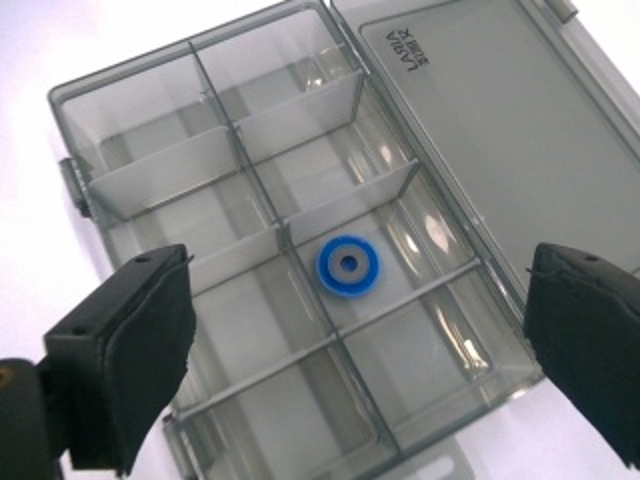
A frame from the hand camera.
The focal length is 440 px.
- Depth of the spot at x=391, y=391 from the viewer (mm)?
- Approx. 196 millimetres
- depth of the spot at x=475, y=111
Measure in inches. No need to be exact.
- Approx. 9 inches
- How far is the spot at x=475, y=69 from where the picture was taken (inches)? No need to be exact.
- Approx. 10 inches
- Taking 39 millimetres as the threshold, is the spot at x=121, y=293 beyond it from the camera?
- Yes
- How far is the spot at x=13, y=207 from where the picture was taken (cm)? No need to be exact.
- Approx. 21 centimetres
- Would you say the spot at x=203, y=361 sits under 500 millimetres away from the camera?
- Yes
